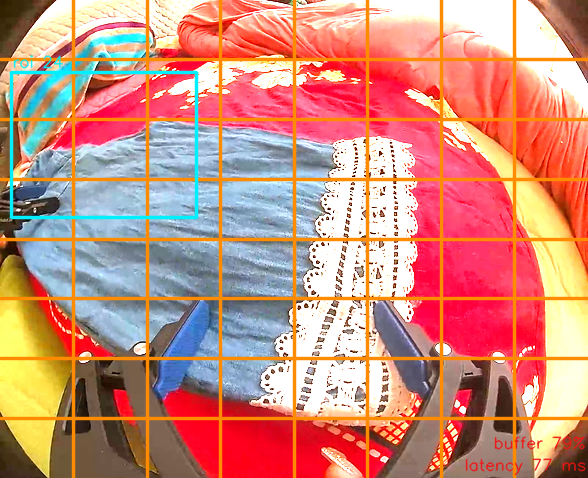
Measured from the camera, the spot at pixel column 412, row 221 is 128 mm away.
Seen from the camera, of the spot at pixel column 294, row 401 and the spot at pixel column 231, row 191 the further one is the spot at pixel column 231, row 191.
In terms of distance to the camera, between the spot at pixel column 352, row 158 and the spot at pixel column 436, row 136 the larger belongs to the spot at pixel column 436, row 136.
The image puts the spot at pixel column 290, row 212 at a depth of 138 mm.
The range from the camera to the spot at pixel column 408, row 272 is 111 mm.
